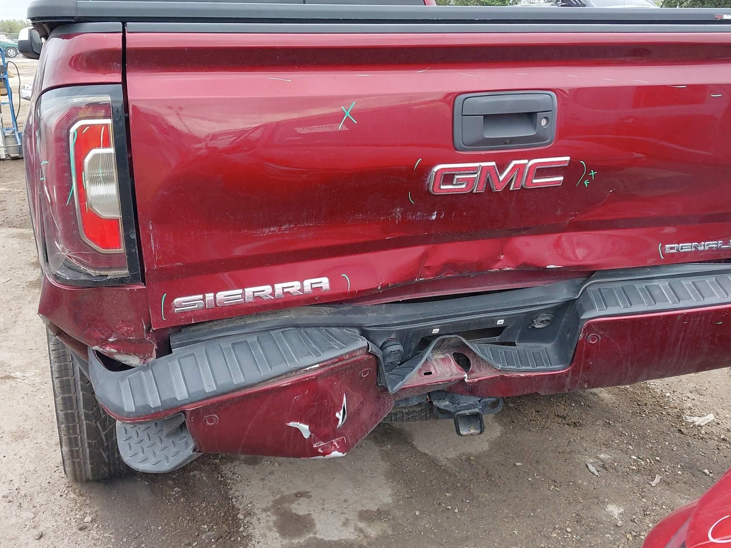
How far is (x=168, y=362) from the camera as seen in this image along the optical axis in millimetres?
1736

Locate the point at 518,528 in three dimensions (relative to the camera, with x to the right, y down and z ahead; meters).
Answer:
(0.56, 0.93, 2.49)

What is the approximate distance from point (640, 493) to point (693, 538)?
147cm

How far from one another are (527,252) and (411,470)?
3.84 ft

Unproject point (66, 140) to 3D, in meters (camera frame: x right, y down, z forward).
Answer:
(-0.70, -0.32, 1.56)

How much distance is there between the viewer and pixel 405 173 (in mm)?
1819

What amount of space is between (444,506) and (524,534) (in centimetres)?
31

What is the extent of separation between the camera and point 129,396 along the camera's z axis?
5.50ft

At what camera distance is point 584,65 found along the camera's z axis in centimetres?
194

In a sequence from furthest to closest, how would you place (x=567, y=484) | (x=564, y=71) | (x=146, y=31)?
(x=567, y=484) > (x=564, y=71) > (x=146, y=31)

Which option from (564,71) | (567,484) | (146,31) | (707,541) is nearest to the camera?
(707,541)

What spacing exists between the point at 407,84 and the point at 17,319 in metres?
3.31

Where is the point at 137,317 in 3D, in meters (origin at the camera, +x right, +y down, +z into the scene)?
(-0.59, 0.11, 1.73)

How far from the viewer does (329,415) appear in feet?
6.05

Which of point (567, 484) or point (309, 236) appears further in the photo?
point (567, 484)

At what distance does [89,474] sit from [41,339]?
1.58 meters

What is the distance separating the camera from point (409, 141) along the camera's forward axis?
179cm

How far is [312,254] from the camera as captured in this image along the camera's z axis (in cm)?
185

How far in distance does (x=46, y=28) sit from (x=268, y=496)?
182 cm

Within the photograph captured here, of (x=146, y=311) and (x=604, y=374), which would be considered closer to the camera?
(x=146, y=311)

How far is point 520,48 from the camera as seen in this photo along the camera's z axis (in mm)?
1868

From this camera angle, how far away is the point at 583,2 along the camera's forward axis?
38.2 ft
